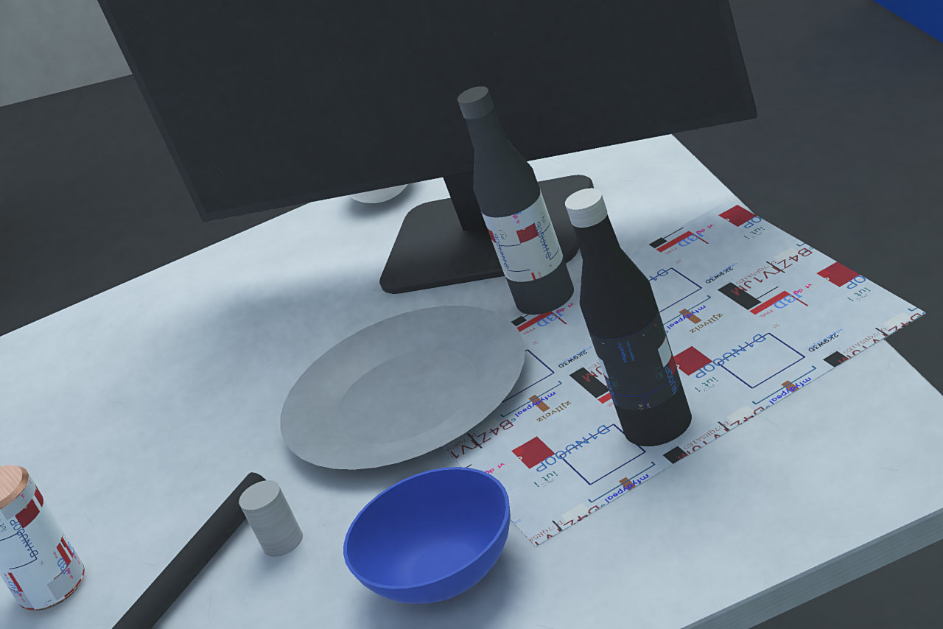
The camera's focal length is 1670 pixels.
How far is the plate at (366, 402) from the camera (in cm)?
156.7
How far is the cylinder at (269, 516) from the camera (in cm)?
145.0
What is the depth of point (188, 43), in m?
1.709
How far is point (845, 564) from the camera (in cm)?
123.5
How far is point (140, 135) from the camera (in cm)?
430.9
